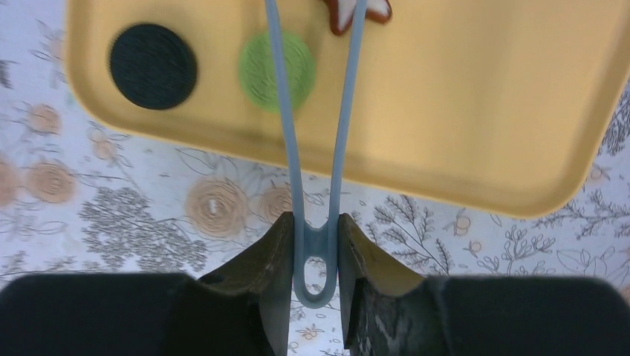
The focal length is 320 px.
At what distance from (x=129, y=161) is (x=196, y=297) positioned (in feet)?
0.631

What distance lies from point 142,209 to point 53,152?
0.208ft

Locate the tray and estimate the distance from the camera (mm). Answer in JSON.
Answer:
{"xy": [484, 111], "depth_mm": 193}

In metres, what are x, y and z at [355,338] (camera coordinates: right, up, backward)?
(0.010, -0.041, -0.084)

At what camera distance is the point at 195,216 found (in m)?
0.208

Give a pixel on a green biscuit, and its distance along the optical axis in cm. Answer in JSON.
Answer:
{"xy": [260, 73], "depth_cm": 18.0}

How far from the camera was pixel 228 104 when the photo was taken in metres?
0.191

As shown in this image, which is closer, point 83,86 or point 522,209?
point 83,86

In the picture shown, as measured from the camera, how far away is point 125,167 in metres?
0.201

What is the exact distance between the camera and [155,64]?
17.3 cm

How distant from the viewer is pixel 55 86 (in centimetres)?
18.9

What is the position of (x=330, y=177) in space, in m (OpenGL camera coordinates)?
(0.007, 0.003, -0.195)

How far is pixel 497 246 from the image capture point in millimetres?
216

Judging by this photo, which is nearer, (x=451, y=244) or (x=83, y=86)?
(x=83, y=86)

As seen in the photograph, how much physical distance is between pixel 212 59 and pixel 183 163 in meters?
0.066

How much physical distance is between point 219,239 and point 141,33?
0.128 meters

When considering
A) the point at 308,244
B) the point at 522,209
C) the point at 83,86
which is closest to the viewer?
the point at 308,244

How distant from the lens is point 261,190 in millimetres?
205

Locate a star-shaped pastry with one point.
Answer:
(377,10)

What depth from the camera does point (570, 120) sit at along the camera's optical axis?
0.195 metres
